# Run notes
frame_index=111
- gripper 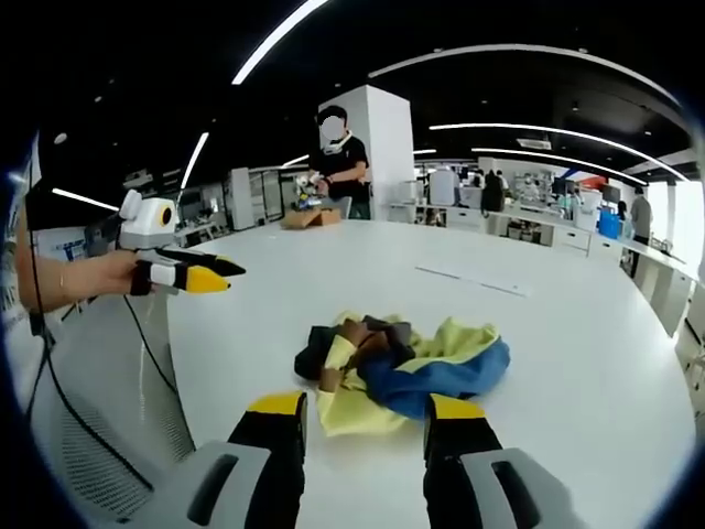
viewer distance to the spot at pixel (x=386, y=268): 605 mm.
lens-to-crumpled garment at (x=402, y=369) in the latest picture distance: 199 mm.
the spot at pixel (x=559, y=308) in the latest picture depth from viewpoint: 349 mm.
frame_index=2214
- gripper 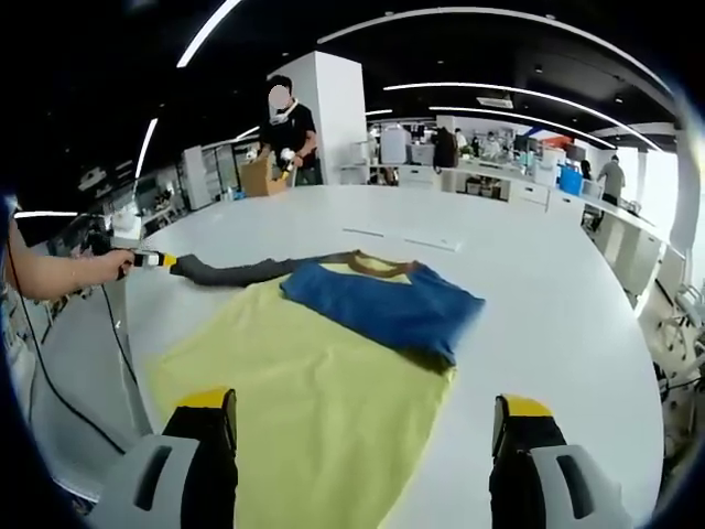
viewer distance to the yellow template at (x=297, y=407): 198 mm.
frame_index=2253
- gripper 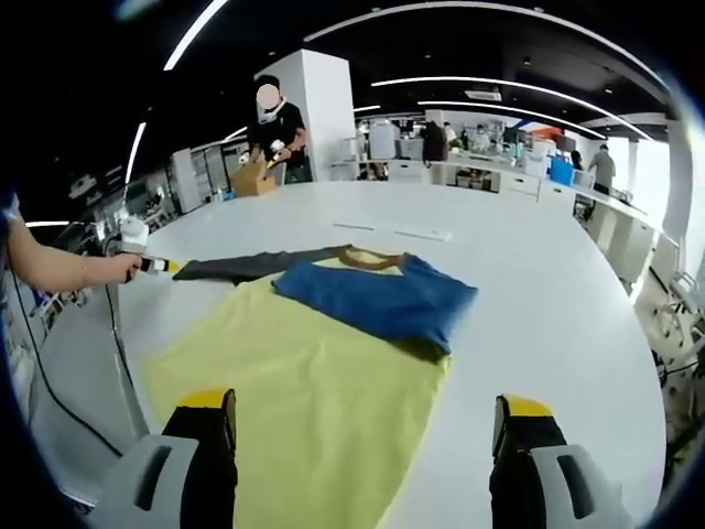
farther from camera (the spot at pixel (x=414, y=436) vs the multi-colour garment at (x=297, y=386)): The multi-colour garment at (x=297, y=386).
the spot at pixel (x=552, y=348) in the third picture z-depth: 204 mm.
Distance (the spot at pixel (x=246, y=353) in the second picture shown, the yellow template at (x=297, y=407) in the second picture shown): 109 mm.
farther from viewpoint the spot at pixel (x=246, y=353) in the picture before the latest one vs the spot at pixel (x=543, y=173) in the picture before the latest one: The spot at pixel (x=543, y=173) in the picture before the latest one.
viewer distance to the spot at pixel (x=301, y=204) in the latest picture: 836 mm.
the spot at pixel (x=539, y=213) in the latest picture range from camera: 614 mm.
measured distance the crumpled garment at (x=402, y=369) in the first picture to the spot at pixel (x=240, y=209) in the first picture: 6381 mm.
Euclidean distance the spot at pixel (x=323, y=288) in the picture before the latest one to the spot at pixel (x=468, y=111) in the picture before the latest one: 6539 mm.
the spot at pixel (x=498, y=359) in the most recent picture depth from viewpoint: 212 mm.
